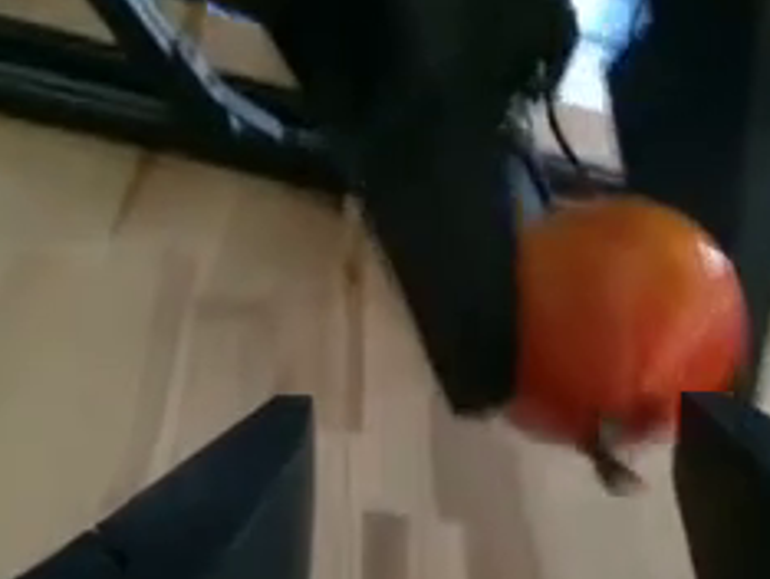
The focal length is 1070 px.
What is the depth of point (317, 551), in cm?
42.2
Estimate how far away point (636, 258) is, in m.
0.120
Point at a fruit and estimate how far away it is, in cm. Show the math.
Location: (630, 294)
Endpoints: (522, 334), (742, 347)
Size in the image = √((742 − 522)² + (347 − 334)²) = 220 px
True size ≈ 2.6 cm
Depth = focal length × true size ÷ size in the image = 1070 × 2.6 ÷ 220 = 12.6 cm
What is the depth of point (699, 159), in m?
0.148
